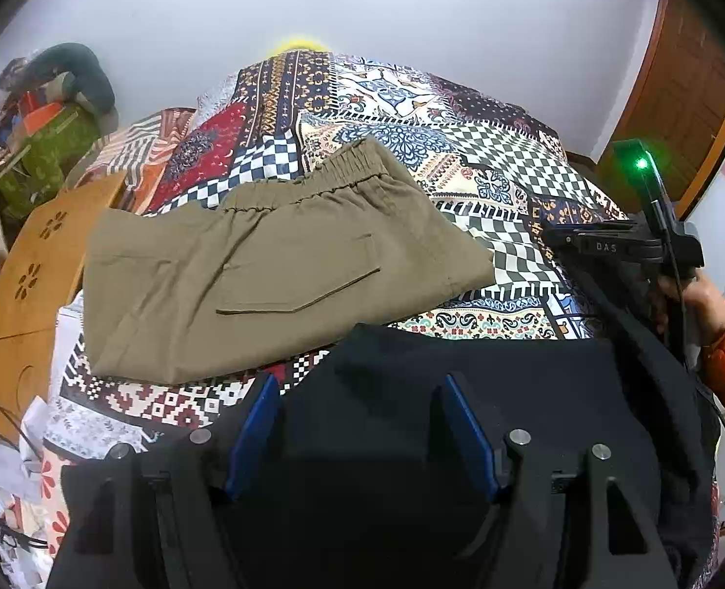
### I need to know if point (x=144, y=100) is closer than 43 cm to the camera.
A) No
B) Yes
A

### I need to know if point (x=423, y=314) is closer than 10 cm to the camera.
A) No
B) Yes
A

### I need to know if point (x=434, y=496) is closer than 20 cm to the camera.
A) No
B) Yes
B

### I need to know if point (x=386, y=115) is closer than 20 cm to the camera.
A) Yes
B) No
B

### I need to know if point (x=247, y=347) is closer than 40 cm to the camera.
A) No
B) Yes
B

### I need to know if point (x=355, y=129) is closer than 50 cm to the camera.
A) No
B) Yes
B

